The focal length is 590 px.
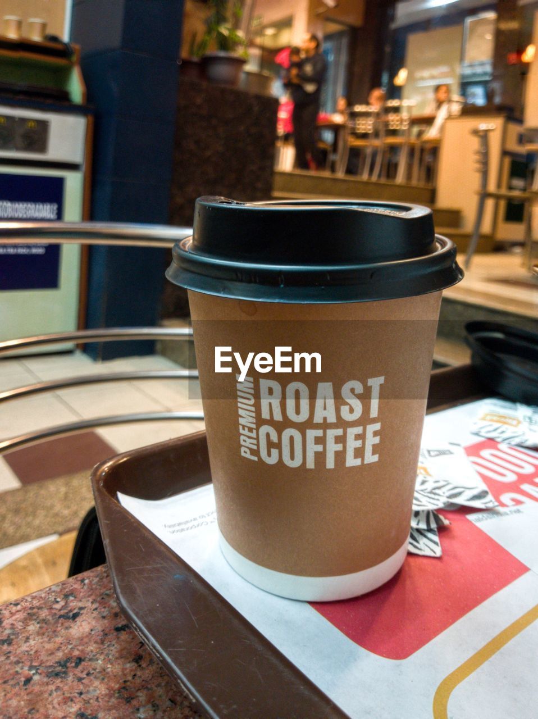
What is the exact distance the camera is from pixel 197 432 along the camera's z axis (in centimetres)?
56

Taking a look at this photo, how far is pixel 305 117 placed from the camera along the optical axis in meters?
6.53

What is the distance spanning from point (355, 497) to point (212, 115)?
2891 millimetres

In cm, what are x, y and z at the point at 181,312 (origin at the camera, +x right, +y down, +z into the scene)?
(-45, -24, 304)

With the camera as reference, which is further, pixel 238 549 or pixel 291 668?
pixel 238 549

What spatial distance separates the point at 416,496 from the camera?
1.65 feet

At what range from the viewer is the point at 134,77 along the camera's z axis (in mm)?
2568

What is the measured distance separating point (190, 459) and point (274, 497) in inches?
7.6

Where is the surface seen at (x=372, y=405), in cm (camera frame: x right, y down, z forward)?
(6, 3, 33)

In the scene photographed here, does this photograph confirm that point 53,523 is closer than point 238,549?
No

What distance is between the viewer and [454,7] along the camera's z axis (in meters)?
10.0

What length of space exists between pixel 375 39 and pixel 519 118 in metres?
5.48

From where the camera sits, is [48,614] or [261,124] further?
[261,124]

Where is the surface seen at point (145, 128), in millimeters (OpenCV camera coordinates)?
(-554, -1037, 2658)

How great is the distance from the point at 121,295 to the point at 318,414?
257 cm

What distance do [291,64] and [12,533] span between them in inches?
246

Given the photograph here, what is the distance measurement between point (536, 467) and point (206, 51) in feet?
10.9

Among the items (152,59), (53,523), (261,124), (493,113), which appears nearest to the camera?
(53,523)

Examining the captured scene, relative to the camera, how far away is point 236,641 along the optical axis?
1.06 ft

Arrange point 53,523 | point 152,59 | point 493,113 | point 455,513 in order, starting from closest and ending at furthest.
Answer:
1. point 455,513
2. point 53,523
3. point 152,59
4. point 493,113

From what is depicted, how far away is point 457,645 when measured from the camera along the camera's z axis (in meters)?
0.35

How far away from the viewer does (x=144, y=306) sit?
9.42 feet

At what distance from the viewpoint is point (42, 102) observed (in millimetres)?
2494
